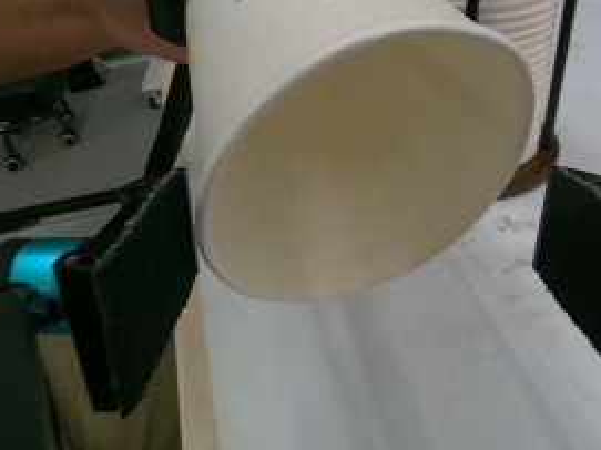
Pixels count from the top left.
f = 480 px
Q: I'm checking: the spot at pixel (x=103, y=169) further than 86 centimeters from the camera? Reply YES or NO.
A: YES
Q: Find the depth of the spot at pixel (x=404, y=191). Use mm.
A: Around 117 millimeters
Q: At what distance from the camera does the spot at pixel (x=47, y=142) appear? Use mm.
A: Around 2036 millimeters
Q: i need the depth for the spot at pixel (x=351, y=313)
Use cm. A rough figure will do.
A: Around 23 centimeters
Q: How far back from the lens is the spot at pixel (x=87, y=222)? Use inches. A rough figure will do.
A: Around 62 inches
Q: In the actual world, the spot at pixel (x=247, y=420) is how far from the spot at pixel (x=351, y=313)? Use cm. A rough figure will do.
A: Around 7 centimeters
